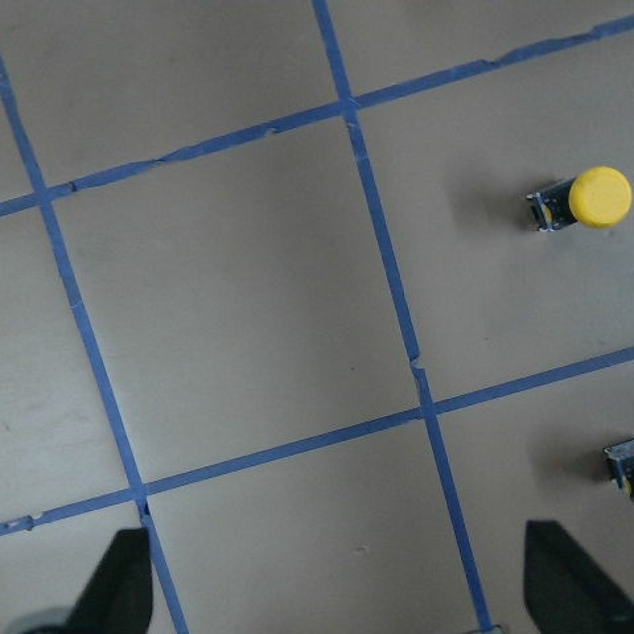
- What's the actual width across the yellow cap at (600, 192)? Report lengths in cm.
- 3.9cm.
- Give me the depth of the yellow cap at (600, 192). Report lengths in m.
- 0.383m.
